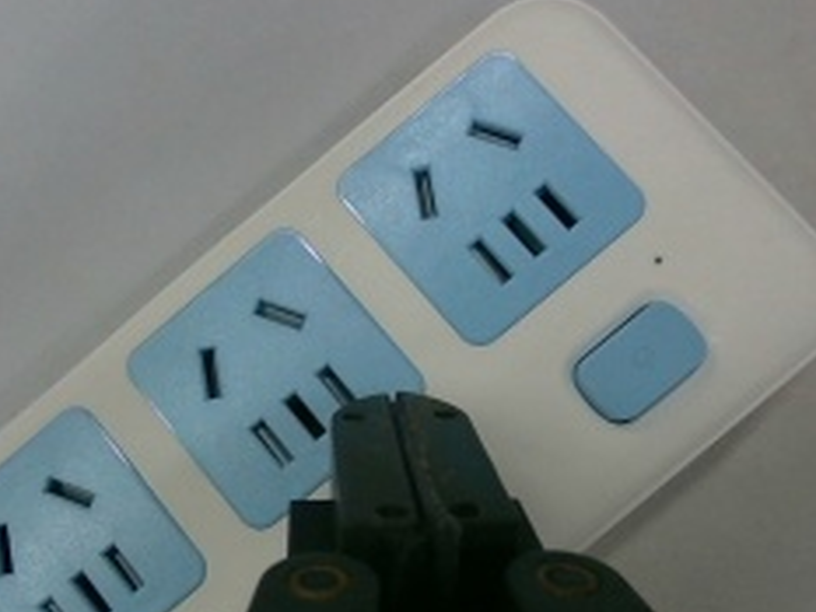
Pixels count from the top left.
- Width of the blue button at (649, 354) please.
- About 12 millimetres.
